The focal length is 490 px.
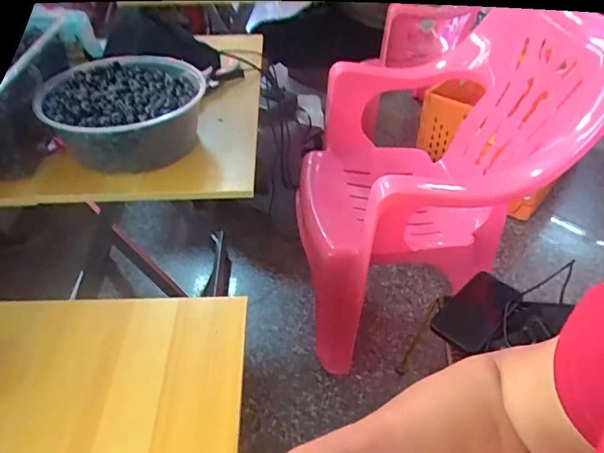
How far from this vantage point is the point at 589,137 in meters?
0.708

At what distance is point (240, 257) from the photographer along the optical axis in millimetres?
1319

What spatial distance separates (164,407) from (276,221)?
3.374 feet

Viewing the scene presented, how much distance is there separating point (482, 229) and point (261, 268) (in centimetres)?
58.5

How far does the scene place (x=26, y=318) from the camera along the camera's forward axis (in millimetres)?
516

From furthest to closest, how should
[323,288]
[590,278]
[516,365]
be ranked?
[590,278] > [323,288] > [516,365]

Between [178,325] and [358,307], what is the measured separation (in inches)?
19.87

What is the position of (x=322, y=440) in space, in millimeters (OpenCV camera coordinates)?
(12, 125, 284)

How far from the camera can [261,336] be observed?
3.726ft

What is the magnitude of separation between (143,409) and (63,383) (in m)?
0.084

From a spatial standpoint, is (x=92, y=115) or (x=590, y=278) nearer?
(x=92, y=115)

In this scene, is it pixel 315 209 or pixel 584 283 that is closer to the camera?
pixel 315 209

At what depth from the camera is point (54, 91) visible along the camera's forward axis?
2.337 ft

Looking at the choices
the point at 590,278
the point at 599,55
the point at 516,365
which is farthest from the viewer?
the point at 590,278

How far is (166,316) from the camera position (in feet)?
1.705

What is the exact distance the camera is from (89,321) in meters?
0.516

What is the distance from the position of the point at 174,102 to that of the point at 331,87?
0.672 m

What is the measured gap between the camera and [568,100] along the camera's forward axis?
80.6 cm

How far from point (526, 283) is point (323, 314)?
0.535m

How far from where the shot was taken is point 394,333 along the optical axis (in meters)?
1.128

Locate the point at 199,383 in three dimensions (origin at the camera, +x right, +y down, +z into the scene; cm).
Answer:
(-9.7, 14.8, 46.0)

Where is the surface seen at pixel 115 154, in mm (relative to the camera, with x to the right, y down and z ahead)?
(-259, -100, 679)

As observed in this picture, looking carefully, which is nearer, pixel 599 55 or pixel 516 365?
pixel 516 365
